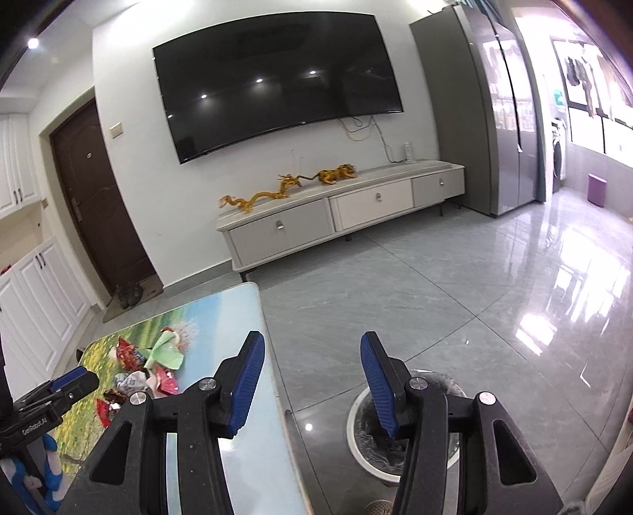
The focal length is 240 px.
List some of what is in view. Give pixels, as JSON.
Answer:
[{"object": "bin", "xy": [377, 443]}]

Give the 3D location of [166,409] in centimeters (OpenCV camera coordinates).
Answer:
(-5.3, 4.8, 6.7)

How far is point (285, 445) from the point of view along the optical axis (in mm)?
224

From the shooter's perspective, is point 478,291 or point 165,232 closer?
point 478,291

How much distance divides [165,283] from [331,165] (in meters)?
1.45

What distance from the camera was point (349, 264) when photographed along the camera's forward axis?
140.3 centimetres

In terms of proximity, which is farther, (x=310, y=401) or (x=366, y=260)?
(x=366, y=260)

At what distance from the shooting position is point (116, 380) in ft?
0.92

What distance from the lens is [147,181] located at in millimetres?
1202

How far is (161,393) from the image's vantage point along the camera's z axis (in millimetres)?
284

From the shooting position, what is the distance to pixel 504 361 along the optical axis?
629 millimetres

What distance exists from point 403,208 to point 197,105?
4.846ft

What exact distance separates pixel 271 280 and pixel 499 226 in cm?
167.6

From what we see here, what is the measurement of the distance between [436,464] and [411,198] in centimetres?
170.5

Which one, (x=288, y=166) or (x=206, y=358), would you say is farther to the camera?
(x=288, y=166)

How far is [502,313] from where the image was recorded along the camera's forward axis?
31.44 inches

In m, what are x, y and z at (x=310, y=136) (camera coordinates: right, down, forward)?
(-0.014, -0.905, 1.402)

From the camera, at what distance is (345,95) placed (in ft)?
4.14
